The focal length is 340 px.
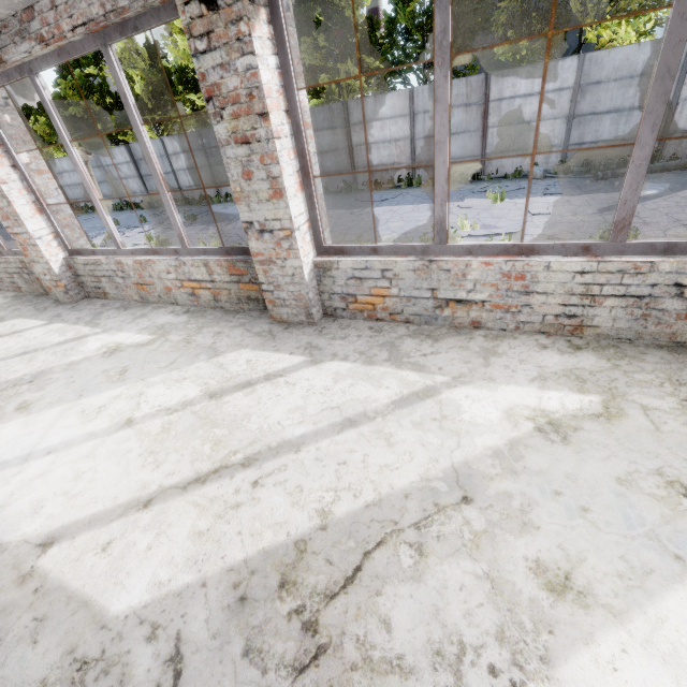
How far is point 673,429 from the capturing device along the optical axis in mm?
2105

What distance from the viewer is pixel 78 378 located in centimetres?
365

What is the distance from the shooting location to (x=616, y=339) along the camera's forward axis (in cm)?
287

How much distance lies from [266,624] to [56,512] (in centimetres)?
169

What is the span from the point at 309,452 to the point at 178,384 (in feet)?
5.44

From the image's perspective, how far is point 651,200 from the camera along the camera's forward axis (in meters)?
9.42

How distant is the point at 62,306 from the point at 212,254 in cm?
328

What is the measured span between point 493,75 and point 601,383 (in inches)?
614

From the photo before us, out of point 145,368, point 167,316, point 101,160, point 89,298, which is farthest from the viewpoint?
point 101,160

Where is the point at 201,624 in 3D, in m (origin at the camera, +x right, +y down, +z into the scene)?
(-0.67, 1.32, 1.62)

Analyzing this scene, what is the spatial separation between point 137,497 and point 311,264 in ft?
8.23

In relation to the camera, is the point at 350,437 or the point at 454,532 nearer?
the point at 454,532

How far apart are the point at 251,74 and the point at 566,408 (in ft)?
11.1

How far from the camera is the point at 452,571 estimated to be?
165 centimetres

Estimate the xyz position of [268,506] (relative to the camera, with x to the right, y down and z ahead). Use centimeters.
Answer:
(-45, 98, 208)

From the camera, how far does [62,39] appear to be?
3.33m

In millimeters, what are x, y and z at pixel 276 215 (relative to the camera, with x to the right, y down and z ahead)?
(-635, -1214, 3252)

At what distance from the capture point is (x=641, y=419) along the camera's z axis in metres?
2.20

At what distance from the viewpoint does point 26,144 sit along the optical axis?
4879 millimetres

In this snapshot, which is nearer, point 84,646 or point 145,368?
point 84,646

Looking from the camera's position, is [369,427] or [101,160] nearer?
[369,427]

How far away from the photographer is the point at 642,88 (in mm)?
11953

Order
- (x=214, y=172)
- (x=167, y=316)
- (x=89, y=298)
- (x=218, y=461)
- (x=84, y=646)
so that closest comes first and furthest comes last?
(x=84, y=646) < (x=218, y=461) < (x=167, y=316) < (x=89, y=298) < (x=214, y=172)
